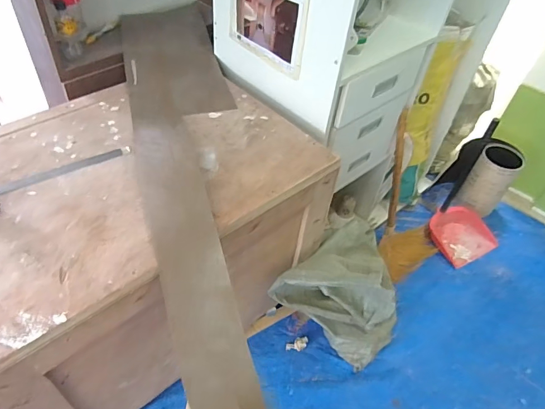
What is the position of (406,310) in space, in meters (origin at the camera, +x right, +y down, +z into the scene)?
(0.528, 0.419, 1.653)

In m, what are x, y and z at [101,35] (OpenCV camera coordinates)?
(-0.583, -0.573, 1.345)

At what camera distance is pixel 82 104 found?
114.7 cm

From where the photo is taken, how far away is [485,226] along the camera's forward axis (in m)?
1.924

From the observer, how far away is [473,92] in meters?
1.885

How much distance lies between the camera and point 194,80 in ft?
4.178

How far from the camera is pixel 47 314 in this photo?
70.7cm

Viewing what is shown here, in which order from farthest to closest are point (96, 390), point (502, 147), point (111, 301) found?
point (502, 147)
point (96, 390)
point (111, 301)

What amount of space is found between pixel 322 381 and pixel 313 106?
3.003 feet

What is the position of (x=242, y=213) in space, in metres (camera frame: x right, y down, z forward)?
(-0.068, 0.021, 0.917)

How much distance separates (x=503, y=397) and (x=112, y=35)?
1803mm

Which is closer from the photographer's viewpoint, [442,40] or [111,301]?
[111,301]

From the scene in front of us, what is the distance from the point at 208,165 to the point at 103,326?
0.434 meters

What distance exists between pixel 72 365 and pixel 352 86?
3.139ft

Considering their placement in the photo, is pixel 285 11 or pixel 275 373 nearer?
pixel 285 11

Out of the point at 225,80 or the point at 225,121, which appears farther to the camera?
the point at 225,80

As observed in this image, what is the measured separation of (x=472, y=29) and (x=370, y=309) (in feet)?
3.766

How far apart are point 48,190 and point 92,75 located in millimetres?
495

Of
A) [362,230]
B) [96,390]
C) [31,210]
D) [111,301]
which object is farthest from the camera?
[362,230]

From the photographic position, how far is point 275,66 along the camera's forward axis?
117.8cm

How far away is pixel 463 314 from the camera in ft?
5.262

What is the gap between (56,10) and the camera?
1.152m

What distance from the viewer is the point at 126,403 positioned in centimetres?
110.3
